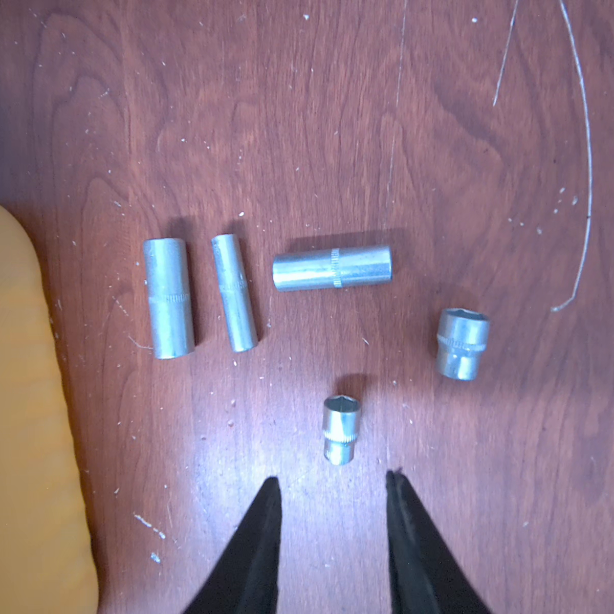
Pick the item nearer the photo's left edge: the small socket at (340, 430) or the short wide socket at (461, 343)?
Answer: the small socket
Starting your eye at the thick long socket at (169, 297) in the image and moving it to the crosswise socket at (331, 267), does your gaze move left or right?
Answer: right
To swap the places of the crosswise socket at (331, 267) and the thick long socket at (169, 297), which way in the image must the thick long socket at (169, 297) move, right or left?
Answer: right
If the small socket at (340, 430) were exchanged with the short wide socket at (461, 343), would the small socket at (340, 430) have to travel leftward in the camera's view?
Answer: no
